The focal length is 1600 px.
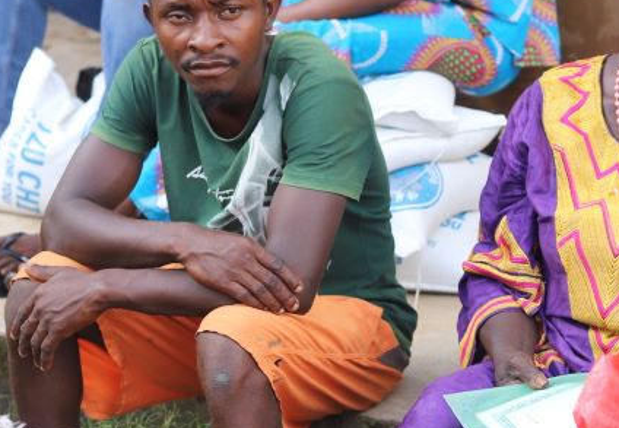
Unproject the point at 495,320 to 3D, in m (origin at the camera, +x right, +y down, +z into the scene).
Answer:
(0.35, 0.20, 3.01)

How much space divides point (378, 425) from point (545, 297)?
516mm

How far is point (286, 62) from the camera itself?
3241mm

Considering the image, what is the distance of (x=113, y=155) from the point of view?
342 cm

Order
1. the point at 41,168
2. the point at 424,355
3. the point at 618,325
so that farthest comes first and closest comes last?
the point at 41,168
the point at 424,355
the point at 618,325

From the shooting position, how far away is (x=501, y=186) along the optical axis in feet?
10.1

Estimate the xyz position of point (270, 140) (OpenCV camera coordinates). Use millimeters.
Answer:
(-76, -144, 3190)

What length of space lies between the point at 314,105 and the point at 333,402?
0.60 m

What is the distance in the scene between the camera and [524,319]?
9.86 feet

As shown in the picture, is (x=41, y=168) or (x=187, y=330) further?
(x=41, y=168)

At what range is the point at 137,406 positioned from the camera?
347cm

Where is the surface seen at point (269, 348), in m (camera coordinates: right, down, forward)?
(-0.07, 0.25, 2.98)

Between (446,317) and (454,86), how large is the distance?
27.7 inches

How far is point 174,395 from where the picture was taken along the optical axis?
3.49 m

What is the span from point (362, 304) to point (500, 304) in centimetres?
38

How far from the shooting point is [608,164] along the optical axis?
115 inches

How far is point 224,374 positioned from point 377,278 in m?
0.57

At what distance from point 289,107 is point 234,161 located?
0.61 ft

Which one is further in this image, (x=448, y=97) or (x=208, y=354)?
(x=448, y=97)

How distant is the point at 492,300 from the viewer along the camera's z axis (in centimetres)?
303

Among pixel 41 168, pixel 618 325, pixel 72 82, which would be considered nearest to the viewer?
pixel 618 325

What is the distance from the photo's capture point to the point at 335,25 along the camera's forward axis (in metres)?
4.14

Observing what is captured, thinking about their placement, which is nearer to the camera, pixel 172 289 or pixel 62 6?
pixel 172 289
